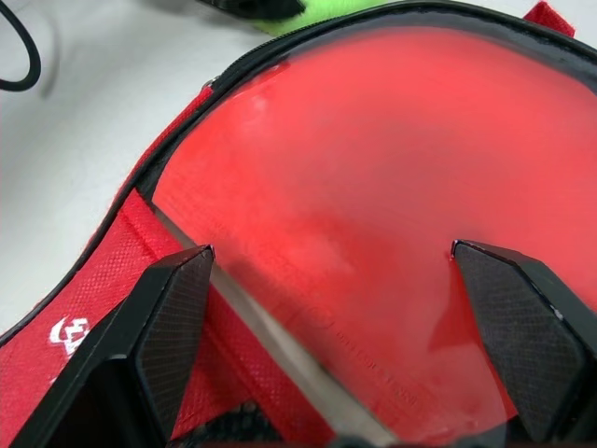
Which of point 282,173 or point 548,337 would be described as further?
point 282,173

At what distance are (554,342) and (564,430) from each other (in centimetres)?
1.5

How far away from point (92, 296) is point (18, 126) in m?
0.14

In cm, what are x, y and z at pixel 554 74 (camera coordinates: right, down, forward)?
(9.3, -5.3, 12.9)

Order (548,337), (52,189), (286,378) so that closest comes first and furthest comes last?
1. (548,337)
2. (286,378)
3. (52,189)

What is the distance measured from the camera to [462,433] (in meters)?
0.09

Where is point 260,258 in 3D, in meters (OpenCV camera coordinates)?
(-0.010, 0.010, 0.111)

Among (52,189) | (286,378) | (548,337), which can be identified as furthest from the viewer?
(52,189)

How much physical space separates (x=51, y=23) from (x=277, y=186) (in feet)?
0.75

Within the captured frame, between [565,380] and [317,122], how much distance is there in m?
0.10

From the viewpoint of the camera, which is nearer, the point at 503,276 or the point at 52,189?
the point at 503,276

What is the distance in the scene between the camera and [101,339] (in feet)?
0.20

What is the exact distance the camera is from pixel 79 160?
18.0cm

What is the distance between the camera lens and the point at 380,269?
0.349 ft

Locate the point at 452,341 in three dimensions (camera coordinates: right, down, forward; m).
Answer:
(0.042, 0.031, 0.096)

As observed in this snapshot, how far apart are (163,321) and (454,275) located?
0.08 meters

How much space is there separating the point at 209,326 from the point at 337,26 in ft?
0.41

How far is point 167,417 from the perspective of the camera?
0.07 m

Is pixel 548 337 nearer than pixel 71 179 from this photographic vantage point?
Yes

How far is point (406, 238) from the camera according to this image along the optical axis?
0.11 m

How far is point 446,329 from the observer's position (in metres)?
0.10

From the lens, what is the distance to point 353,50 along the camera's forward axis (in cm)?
14.1

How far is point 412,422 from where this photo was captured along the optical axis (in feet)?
0.29
